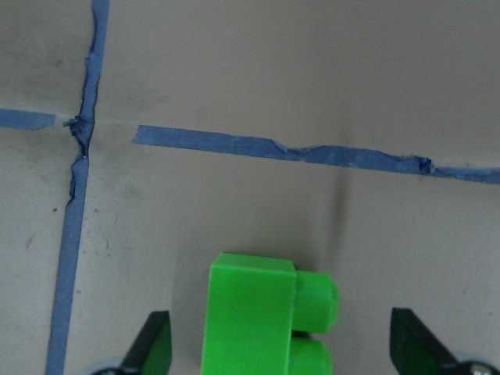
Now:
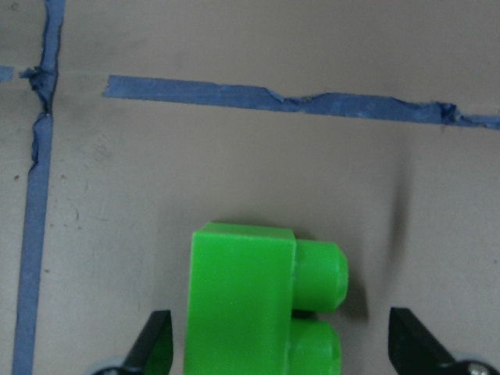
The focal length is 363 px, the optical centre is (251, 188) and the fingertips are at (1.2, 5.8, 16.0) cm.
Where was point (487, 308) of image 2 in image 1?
[457, 332]
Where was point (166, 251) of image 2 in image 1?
[183, 276]
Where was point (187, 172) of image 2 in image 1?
[203, 209]
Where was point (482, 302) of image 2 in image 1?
[453, 326]
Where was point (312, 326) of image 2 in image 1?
[307, 345]
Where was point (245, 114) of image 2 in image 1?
[254, 161]
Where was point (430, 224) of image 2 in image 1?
[409, 259]
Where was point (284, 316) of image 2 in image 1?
[285, 335]
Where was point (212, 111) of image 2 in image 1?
[226, 158]
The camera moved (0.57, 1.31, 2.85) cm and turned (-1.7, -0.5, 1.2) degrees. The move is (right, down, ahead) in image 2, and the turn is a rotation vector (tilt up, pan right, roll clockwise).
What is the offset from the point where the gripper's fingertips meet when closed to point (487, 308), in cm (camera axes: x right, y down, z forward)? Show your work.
In image 1: (457, 332)
Lens distortion: small
With the camera's turn undone = (457, 332) rotated by (1.7, 0.5, -1.2) degrees = (462, 316)
Shift in x = 462 - 487 = -25 px
Pixels from centre = 462 - 251 = 211 px
Depth = (focal length * move right - pixels from centre * move ahead) / shift = (363 * 0.57 - 211 * 2.85) / (-25) = (206.91 - 601.35) / (-25) = -394.44 / (-25) = 15.8 cm
Right of the camera = (x - centre x) * depth / focal length = (487 - 251) * 15.8 / 363 = 10.3 cm
Down from the camera = (y - centre y) * depth / focal length = (308 - 188) * 15.8 / 363 = 5.2 cm
Offset = (right, down, depth) - fingertips = (10.3, 5.2, 15.8) - (1.2, 5.8, 16.0) = (9.1, -0.6, -0.2) cm
Is that point where the fingertips would close? no
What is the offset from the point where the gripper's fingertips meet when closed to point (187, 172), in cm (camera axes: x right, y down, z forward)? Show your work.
In image 1: (203, 209)
Lens distortion: small
With the camera's turn undone = (203, 209) rotated by (1.7, 0.5, -1.2) degrees = (207, 199)
Shift in y = 199 - 172 = 27 px
Pixels from centre = 199 - 188 = 11 px
Depth = (focal length * move down - pixels from centre * move ahead) / shift = (363 * 1.31 - 11 * 2.85) / 27 = (475.53 - 31.35) / 27 = 444.18 / 27 = 16.5 cm
Right of the camera = (x - centre x) * depth / focal length = (187 - 251) * 16.5 / 363 = -2.9 cm
Down from the camera = (y - centre y) * depth / focal length = (172 - 188) * 16.5 / 363 = -0.7 cm
Offset = (right, down, depth) - fingertips = (-2.9, -0.7, 16.5) - (1.2, 5.8, 16.0) = (-4.1, -6.5, 0.5) cm
Is that point where the fingertips would close? no
